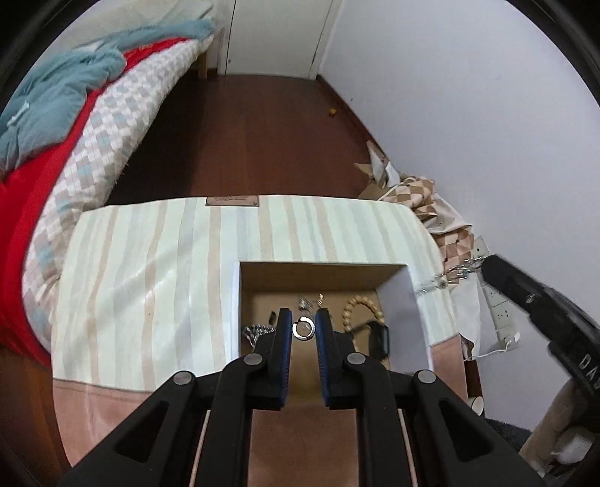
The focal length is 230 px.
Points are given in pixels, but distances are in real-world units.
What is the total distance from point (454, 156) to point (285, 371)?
3.212ft

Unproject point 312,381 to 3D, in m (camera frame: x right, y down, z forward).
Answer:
(0.011, 0.133, 0.214)

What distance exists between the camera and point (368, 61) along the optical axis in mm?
1032

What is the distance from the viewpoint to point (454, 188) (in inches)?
29.25

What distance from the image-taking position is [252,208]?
29.9 cm

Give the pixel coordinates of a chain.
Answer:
(448, 275)

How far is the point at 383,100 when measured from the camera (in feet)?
3.391

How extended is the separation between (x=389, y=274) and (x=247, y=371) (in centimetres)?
21.0

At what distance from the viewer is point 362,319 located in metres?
0.260

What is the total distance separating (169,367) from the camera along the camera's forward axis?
184 millimetres

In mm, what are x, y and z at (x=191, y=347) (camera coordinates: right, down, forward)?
(-113, 95, 201)

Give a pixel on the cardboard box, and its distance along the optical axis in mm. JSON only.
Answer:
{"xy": [315, 271], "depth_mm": 215}

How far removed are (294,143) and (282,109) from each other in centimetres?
42.0

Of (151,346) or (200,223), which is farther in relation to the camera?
(200,223)

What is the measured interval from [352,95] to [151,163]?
1355 millimetres

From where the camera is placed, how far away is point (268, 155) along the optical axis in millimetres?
1024

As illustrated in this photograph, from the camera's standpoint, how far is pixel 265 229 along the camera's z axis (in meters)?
0.288

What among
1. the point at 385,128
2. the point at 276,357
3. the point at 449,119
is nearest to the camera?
the point at 276,357

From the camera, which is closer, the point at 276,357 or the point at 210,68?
the point at 276,357
